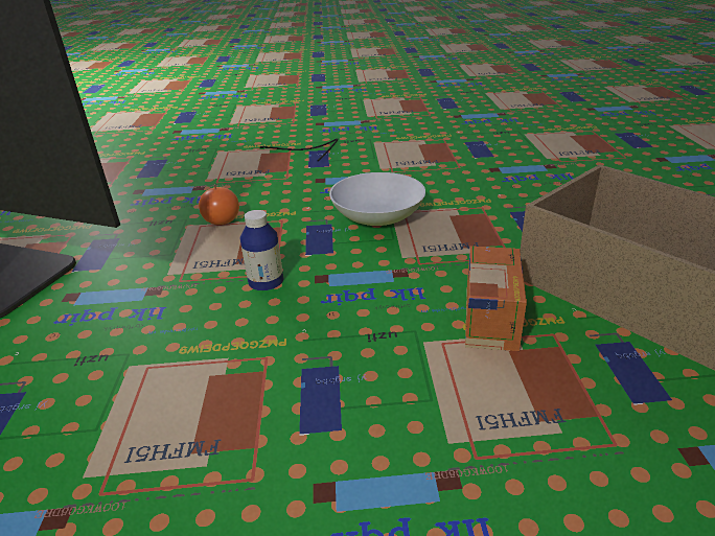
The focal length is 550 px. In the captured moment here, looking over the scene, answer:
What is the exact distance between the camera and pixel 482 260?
715 millimetres

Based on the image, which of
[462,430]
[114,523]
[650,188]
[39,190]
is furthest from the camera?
[650,188]

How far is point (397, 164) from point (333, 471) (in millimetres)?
789

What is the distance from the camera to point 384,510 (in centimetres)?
50.7

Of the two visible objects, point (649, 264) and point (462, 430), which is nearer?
point (462, 430)

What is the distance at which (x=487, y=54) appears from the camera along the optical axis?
2067 millimetres

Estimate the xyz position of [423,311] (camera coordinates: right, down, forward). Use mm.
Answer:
(92, 60, 755)

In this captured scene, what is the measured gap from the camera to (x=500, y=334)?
0.67 meters

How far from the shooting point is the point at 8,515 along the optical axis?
0.53m

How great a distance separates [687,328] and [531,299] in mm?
196

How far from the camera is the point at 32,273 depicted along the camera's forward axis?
86.9 cm

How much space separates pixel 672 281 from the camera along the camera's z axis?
24.81 inches

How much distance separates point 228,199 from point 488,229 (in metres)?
0.45

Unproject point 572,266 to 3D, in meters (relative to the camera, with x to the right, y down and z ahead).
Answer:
(0.289, -0.002, 0.730)

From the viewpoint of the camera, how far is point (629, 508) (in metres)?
0.49

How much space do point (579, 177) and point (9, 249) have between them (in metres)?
0.92
